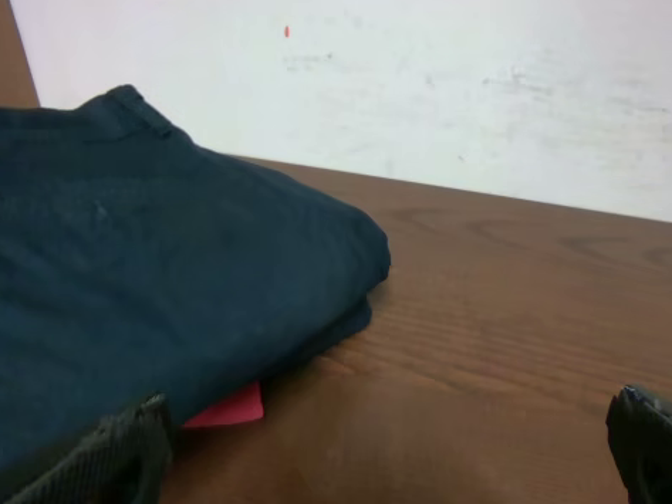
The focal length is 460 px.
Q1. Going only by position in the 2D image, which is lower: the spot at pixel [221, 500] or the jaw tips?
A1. The spot at pixel [221, 500] is lower in the 2D image.

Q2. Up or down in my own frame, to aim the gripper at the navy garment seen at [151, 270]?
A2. Shift down.

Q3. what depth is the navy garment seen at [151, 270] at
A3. 8.2 inches, roughly.

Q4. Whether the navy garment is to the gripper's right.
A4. no

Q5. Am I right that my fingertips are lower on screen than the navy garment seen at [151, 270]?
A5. Yes.

